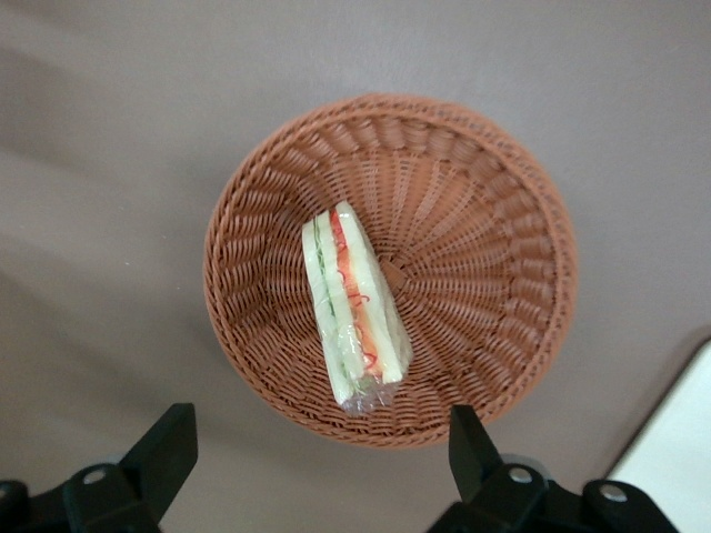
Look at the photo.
<question>I'm checking: the tray seen at (680,445) further than 23 centimeters from the camera?</question>
<answer>yes</answer>
<question>Let me check the distance from the surface at (677,454) to the sandwich seen at (353,305). In cm, please. Reply in plain English.</question>
<answer>Straight-line distance, the surface at (677,454) to the sandwich seen at (353,305): 37.0 centimeters.</answer>
<question>how about the sandwich seen at (353,305), is it farther than 20 centimeters from the camera</question>
<answer>yes</answer>
<question>Work out how far the surface at (476,465) is from the camera's viewpoint. In cm, please. Use a full sentence.</question>
<answer>Relative to the camera, the surface at (476,465) sits at a depth of 11.4 centimeters.</answer>
<question>Could you estimate how far the surface at (398,262) is from the camera (cm)? Use a full sentence.</question>
<answer>In this image, the depth of the surface at (398,262) is roughly 37.9 centimeters.</answer>
